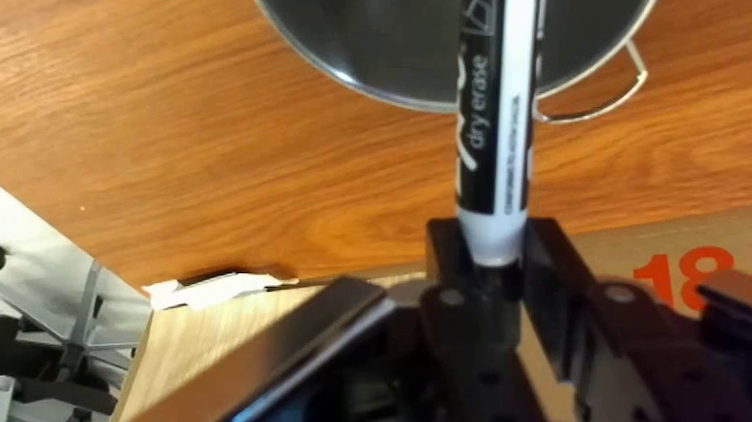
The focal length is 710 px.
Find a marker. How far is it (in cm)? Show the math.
Position in the image: (489, 61)
Edges: (459, 49), (540, 51)
Size in the image = √((540 - 459)² + (51 - 49)²) = 81 px
Actual size ≈ 1.5 cm
Depth = focal length · actual size / size in the image = 710 · 1.5 / 81 = 13.1 cm
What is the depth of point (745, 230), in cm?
30.5
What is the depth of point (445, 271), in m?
0.150
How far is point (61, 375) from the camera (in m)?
2.010
